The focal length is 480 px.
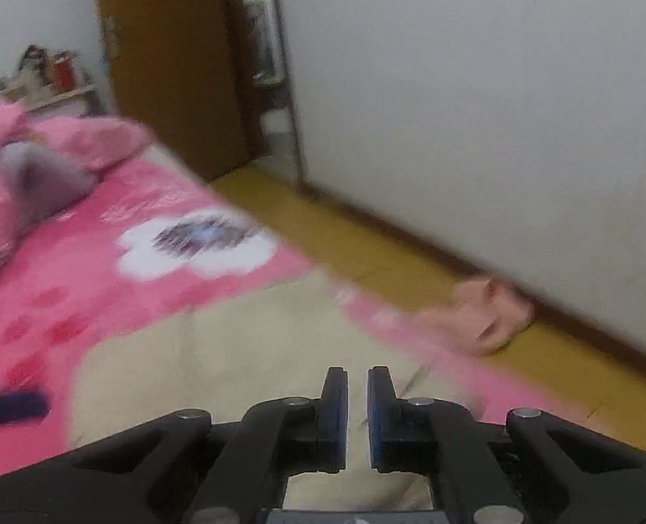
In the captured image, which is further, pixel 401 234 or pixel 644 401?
pixel 401 234

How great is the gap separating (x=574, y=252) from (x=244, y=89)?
218.9 centimetres

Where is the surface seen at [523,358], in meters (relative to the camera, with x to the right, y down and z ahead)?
(0.466, 0.226, 1.050)

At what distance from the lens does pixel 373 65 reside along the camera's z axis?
1.450 metres

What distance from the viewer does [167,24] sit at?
2.140 metres

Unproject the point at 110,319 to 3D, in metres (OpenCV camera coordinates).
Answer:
(-0.183, 0.048, 0.386)

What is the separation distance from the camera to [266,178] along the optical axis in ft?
7.778

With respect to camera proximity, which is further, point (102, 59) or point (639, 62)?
point (102, 59)

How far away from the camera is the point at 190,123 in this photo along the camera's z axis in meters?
2.412

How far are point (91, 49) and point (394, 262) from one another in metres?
1.878

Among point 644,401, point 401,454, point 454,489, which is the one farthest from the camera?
point 644,401

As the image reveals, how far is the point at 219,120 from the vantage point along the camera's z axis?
2570 millimetres

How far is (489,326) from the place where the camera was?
43.80 inches

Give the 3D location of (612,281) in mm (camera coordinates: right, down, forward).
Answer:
(638, 43, 937)

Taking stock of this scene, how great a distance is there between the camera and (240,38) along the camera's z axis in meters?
2.552

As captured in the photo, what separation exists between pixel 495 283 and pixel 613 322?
0.339 metres

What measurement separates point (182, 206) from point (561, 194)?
2.721 feet

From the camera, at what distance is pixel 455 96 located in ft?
3.867

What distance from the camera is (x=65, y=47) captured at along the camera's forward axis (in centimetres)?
205.3

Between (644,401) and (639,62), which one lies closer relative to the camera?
(639,62)

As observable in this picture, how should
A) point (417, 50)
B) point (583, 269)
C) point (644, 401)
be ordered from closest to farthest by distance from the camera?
point (644, 401), point (583, 269), point (417, 50)

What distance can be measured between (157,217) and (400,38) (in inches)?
40.21

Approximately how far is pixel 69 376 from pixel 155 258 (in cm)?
16.6
